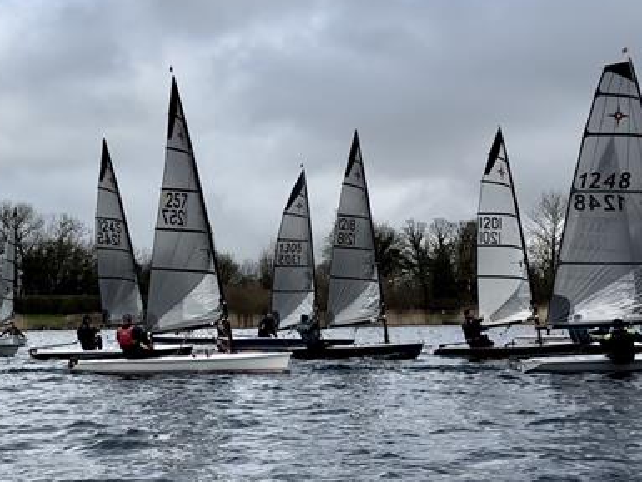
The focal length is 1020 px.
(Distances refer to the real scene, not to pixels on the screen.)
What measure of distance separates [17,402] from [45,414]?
2.50 metres

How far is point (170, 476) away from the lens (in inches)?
465

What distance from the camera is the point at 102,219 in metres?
35.5

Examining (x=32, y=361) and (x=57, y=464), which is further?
(x=32, y=361)

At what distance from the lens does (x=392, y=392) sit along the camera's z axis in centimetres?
2232

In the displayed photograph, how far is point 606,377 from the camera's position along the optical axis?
2432 cm

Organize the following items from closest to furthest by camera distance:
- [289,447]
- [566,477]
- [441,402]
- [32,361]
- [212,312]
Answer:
[566,477] < [289,447] < [441,402] < [212,312] < [32,361]

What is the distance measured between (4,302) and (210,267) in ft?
55.3

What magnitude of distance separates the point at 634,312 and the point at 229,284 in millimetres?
44988

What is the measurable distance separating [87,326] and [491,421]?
58.9 ft

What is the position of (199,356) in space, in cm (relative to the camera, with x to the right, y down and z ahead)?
(-313, 296, 2603)

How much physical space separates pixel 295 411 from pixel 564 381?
8070mm

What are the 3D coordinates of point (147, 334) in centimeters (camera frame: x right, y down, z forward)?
(-478, 257, 2778)

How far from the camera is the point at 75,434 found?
15711 mm

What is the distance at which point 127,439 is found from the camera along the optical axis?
14913 mm

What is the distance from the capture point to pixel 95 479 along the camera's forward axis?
456 inches

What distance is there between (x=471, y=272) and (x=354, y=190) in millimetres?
43609

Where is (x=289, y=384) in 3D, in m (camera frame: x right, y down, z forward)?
(-0.78, 3.48, 24.69)

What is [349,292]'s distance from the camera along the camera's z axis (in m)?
36.4

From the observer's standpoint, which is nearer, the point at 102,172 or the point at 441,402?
the point at 441,402

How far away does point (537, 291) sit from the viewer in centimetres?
7084

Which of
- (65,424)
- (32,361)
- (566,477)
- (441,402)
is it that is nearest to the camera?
(566,477)

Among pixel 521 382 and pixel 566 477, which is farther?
pixel 521 382
